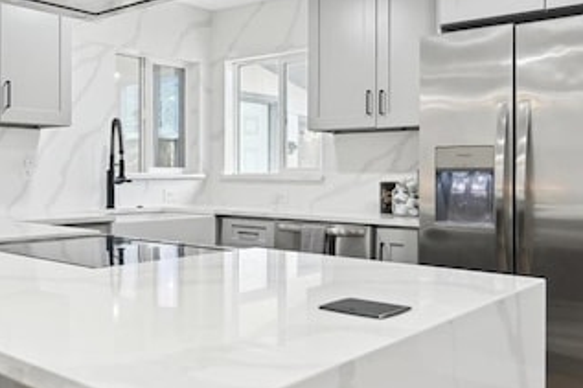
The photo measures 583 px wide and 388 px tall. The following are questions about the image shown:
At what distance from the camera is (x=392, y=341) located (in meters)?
1.06

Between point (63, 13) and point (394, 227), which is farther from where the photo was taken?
point (394, 227)

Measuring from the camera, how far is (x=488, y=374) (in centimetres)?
137

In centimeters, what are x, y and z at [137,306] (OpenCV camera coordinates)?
(-28, 21, 121)

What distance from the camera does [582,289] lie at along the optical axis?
3.07 metres

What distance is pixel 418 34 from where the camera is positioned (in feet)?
13.4

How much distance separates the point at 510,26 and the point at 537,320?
1965mm

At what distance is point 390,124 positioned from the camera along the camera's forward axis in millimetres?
4228

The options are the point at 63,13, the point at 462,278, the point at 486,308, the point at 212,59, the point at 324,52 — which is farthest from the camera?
the point at 212,59

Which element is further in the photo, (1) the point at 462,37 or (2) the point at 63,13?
(1) the point at 462,37

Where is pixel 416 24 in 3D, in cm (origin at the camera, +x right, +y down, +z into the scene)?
(72, -100, 410)

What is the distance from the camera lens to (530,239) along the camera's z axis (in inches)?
124

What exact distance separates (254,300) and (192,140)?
13.9ft

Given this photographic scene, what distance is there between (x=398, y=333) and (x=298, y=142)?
4.16m

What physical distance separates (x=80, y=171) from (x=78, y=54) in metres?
0.82

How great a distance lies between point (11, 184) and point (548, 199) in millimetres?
2940

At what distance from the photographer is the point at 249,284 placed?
1487 mm

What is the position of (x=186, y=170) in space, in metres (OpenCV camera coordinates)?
(-0.86, -0.20, 5.43)

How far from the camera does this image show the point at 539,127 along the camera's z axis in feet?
10.3

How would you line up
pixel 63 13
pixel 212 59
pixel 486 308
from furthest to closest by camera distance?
pixel 212 59 > pixel 63 13 > pixel 486 308

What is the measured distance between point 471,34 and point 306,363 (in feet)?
8.88

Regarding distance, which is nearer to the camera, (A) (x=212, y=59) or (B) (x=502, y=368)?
(B) (x=502, y=368)

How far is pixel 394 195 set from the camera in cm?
432
